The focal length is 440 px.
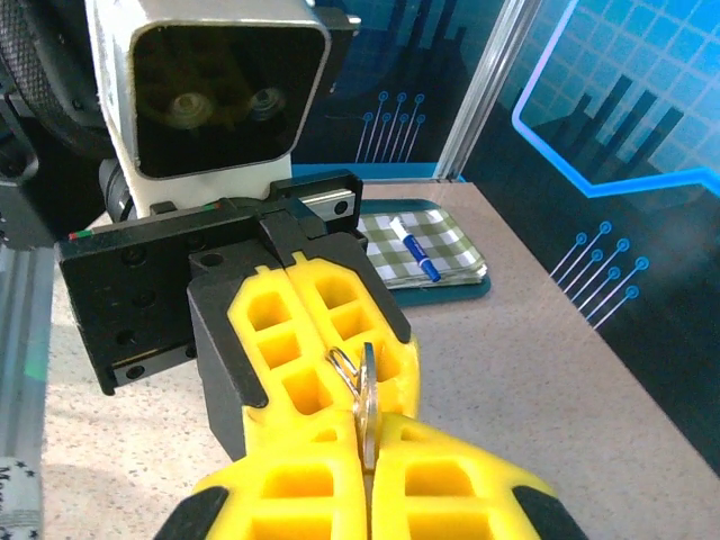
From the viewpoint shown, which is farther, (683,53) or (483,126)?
(483,126)

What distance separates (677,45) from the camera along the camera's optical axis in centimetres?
53.6

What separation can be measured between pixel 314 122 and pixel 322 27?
2.246 feet

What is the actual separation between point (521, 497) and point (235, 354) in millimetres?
68

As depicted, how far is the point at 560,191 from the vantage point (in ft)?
2.31

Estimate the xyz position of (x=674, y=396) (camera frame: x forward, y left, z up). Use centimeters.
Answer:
(57.3, -41.1, -16.0)

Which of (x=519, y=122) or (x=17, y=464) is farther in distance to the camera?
(x=519, y=122)

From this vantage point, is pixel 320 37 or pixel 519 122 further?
pixel 519 122

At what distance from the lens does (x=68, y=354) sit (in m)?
0.44

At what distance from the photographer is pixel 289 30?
93 mm

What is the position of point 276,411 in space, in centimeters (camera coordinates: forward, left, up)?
(9.8, 1.9, -3.1)

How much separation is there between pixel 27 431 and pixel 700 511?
0.70 meters

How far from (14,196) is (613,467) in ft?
1.98

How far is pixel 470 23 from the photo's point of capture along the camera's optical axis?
28.37 inches

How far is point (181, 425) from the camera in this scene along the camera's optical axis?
0.42 m

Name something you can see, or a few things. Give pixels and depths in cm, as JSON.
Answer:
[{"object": "keys", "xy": [365, 411], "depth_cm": 8.0}]

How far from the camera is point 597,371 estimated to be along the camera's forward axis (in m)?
0.61

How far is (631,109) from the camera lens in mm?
592
